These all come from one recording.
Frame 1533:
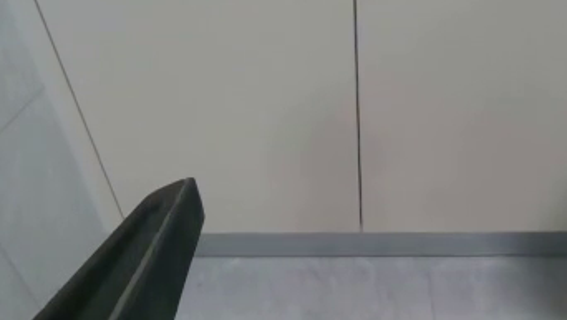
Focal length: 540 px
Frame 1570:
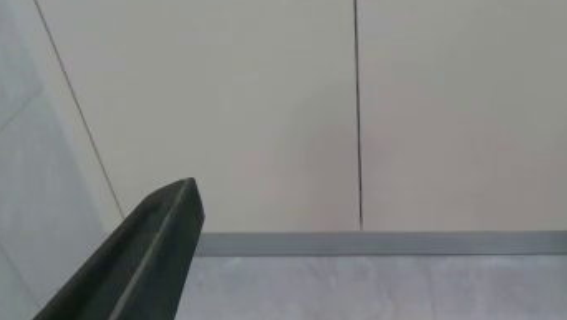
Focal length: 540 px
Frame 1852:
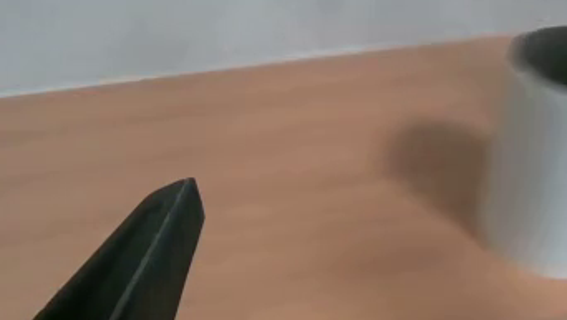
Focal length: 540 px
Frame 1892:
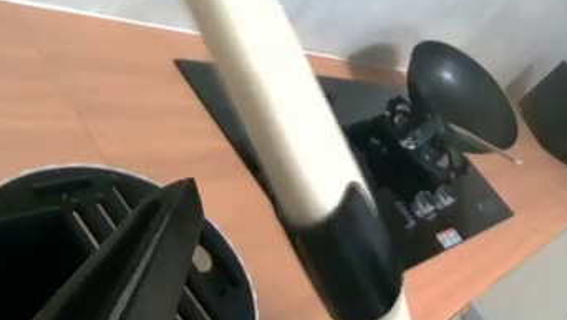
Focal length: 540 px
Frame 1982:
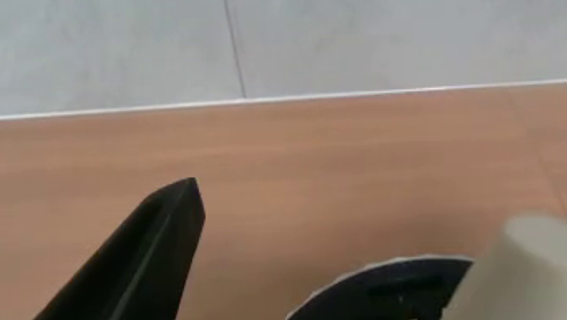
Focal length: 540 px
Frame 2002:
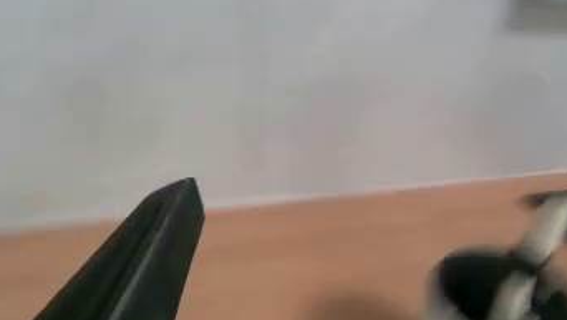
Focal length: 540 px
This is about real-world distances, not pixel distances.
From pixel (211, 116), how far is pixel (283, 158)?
Roughly 14 cm.

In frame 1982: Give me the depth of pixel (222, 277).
Approximately 46 cm.

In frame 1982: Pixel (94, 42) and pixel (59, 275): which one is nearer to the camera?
Pixel (59, 275) is closer.

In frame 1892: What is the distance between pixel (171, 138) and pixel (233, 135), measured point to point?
It's about 10 cm.

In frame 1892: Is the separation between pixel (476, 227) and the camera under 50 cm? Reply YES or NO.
NO

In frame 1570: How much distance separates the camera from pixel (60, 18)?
77 cm, roughly.

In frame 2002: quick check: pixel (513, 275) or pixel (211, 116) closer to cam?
Closer: pixel (513, 275)

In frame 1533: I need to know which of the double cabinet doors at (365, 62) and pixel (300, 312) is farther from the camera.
The more distant is pixel (300, 312).

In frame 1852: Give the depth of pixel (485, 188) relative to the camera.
55 cm.

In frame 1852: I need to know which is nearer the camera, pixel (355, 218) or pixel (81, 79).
pixel (355, 218)

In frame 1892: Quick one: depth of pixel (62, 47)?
Its depth is about 70 cm.

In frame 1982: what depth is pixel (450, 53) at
The depth is 64 cm.

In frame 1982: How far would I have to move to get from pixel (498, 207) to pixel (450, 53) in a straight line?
Best guess: 22 cm.

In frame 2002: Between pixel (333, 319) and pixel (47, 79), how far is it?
Straight line: 49 cm.

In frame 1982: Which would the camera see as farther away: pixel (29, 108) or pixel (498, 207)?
I'd go with pixel (29, 108).

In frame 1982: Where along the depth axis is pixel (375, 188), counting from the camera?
Its depth is about 53 cm.

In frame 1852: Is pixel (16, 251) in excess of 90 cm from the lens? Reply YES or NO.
NO

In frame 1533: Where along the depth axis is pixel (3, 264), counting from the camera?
Around 72 cm.

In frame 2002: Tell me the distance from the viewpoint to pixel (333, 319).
Looks like 68 cm.

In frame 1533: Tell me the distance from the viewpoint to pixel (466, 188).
Maybe 86 cm.

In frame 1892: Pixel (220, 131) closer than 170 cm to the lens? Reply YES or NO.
YES

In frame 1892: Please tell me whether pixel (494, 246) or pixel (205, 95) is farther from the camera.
The more distant is pixel (494, 246).

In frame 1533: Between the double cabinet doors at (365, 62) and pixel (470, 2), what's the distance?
approx 16 cm

